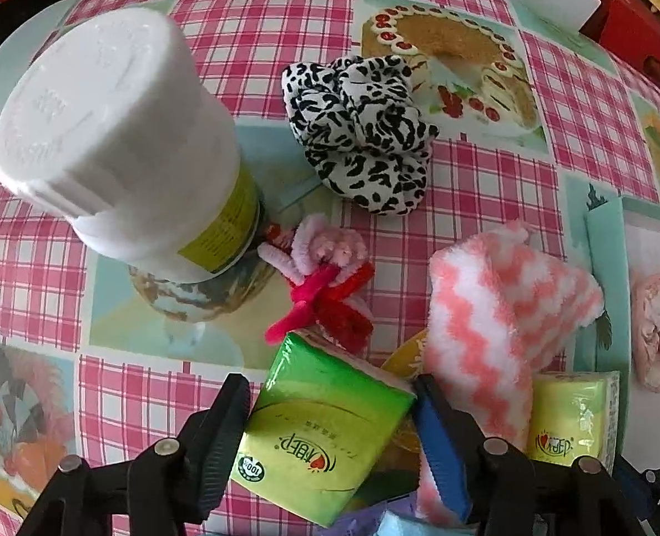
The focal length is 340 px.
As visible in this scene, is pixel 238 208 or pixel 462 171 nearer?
pixel 238 208

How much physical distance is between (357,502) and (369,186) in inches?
5.23

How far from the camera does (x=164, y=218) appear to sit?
0.248 feet

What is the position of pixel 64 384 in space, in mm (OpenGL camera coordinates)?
(-133, -55, -124)

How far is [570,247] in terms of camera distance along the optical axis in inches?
5.97

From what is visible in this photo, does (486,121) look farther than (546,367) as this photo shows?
Yes

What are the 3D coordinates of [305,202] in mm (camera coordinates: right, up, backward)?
(-11, 29, -149)

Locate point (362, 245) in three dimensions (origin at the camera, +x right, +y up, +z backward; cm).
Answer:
(1.2, 0.8, -12.6)

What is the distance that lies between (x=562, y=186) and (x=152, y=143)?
19.7cm

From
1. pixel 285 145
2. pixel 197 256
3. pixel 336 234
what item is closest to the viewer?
pixel 197 256

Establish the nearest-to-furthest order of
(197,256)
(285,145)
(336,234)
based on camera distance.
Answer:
(197,256) < (336,234) < (285,145)

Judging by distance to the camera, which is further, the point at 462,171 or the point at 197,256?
the point at 462,171

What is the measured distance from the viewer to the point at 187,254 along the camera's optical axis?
0.096 meters

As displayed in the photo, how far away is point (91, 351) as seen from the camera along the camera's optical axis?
13.0 cm

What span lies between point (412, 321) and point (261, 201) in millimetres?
84

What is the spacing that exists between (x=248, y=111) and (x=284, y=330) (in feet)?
0.366

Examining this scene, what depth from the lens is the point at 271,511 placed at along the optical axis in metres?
0.122

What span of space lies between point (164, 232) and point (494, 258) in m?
0.105

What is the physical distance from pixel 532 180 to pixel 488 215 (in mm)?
40

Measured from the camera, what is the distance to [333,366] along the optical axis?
9.9cm

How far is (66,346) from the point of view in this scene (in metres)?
0.128

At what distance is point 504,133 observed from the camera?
0.161 metres

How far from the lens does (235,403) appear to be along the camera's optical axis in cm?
9.8
